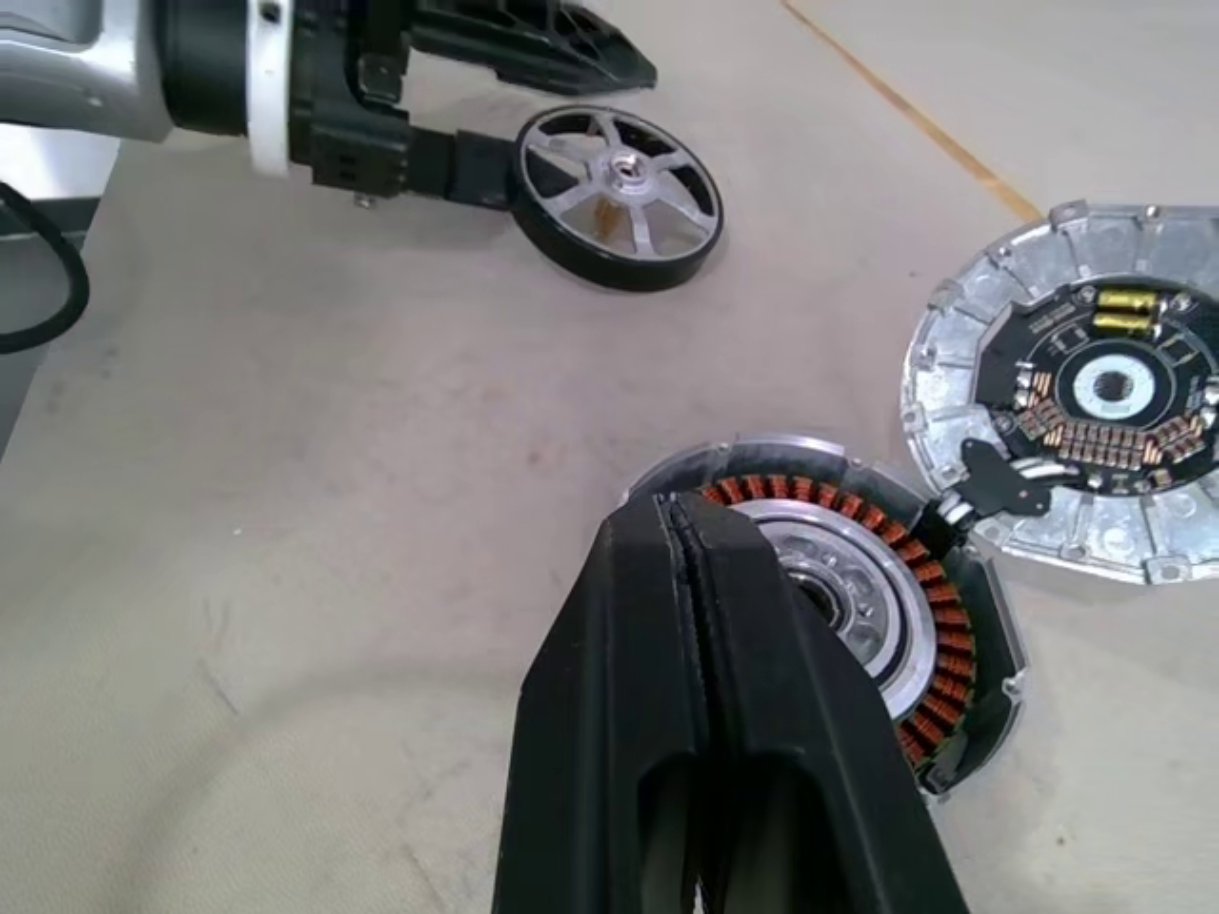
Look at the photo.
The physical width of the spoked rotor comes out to 8.2 cm.
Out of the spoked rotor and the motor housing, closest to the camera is the motor housing.
